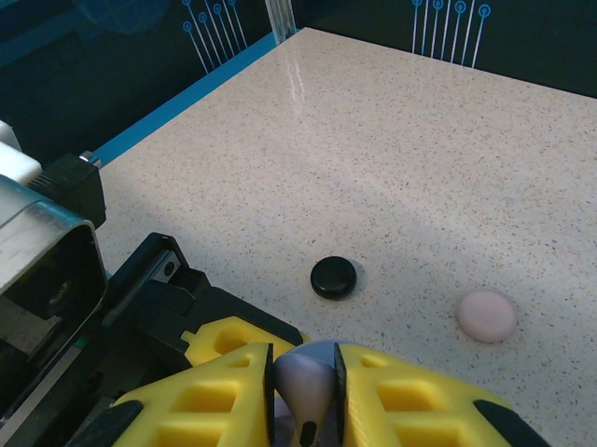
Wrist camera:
<question>Give me the depth of the spot at x=212, y=100.
[a] 674 mm
[b] 342 mm</question>
<answer>[a]</answer>
<question>How far would I have to move to get from the lilac earbud at x=303, y=384 to the spot at x=495, y=74 in a straight line?
[a] 290 mm
[b] 133 mm
[c] 632 mm</question>
<answer>[c]</answer>
<question>Give me the direct distance from the spot at x=238, y=196 to the spot at x=185, y=18.
[a] 880 mm
[b] 400 mm</question>
<answer>[b]</answer>
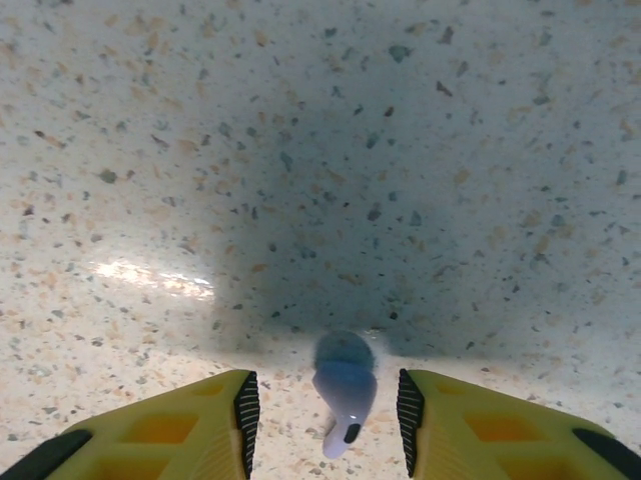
<question>Give me the depth of the lilac earbud at x=343, y=386.
[a] 97 mm
[b] 56 mm</question>
<answer>[a]</answer>
<question>How far would I have to move to get from the spot at x=431, y=334 to the lilac earbud at x=343, y=386 in a straight line?
[a] 15 mm
[b] 26 mm
[c] 46 mm
[d] 82 mm</question>
<answer>[b]</answer>
<question>Give me the direct distance from the spot at x=567, y=416 to the spot at x=185, y=383.
[a] 91 mm
[b] 14 mm
[c] 49 mm
[d] 26 mm</question>
<answer>[a]</answer>
